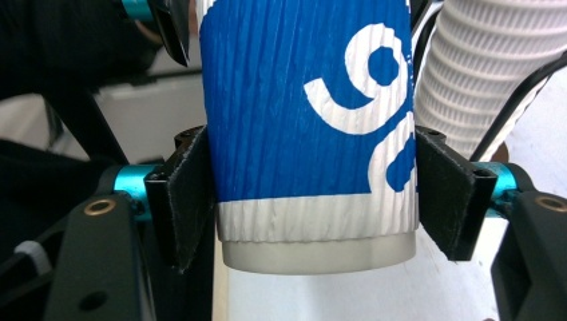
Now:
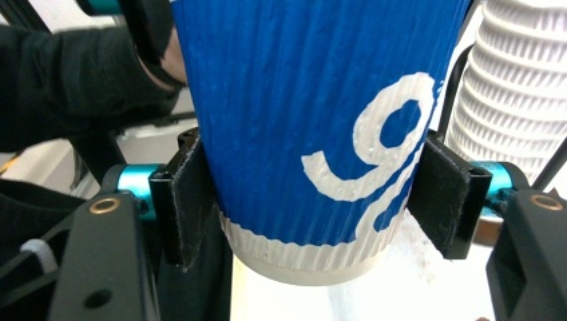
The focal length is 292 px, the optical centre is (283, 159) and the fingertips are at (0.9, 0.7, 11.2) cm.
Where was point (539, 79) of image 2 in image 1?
[499, 43]
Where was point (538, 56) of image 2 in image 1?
[500, 21]
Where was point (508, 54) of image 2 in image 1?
[474, 18]
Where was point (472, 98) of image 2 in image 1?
[440, 60]
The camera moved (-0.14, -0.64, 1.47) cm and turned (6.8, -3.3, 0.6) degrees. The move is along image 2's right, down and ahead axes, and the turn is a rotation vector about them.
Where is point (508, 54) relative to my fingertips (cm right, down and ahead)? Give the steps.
Same point in image 1: (474, 18)
Lens distortion: small
Corrected for the turn = (474, 18) rotated by (-6.8, 3.3, -0.6) degrees = (487, 52)
Disparity in x = 487 - 508 = -21 px
Pixels from centre = 487 - 283 = 204 px
Depth = (focal length * move right - pixels from centre * move ahead) / disparity = (292 * (-0.14) - 204 * 1.47) / (-21) = (-40.88 - 299.88) / (-21) = -340.76 / (-21) = 16.2 cm
Right of the camera ≈ 12.7 cm
Down from the camera ≈ -5.9 cm
From the fingertips = (right, down, depth) - fingertips = (12.7, -5.9, 16.2) - (0.9, 0.7, 11.2) = (11.8, -6.6, 5.0) cm
Between the fingers? no
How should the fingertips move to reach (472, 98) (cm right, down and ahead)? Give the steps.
Same point in image 1: (440, 60)
Lens distortion: small
Corrected for the turn = (440, 60) rotated by (-6.8, 3.3, -0.6) degrees = (456, 93)
Disparity in x = 456 - 472 = -16 px
Pixels from centre = 456 - 283 = 173 px
Depth = (focal length * move right - pixels from centre * move ahead) / disparity = (292 * (-0.14) - 173 * 1.47) / (-16) = (-40.88 - 254.31) / (-16) = -295.19 / (-16) = 18.4 cm
Right of the camera ≈ 12.1 cm
Down from the camera ≈ -3.9 cm
From the fingertips = (right, down, depth) - fingertips = (12.1, -3.9, 18.4) - (0.9, 0.7, 11.2) = (11.2, -4.6, 7.2) cm
Between the fingers? no
